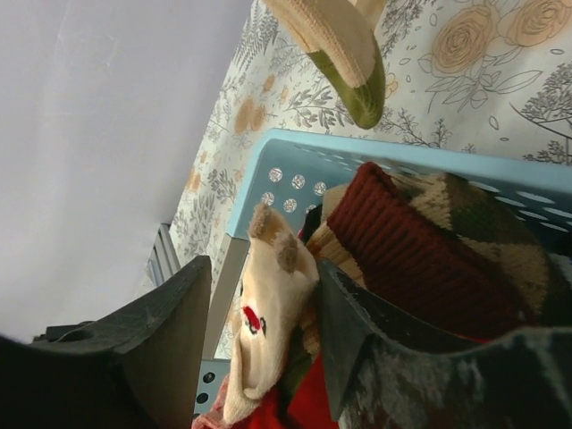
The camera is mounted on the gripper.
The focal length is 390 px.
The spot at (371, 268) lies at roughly 13.9 cm from the camera.
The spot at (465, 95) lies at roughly 21.4 cm from the camera.
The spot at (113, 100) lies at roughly 54.6 cm from the camera.
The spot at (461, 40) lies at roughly 22.4 cm from the camera.
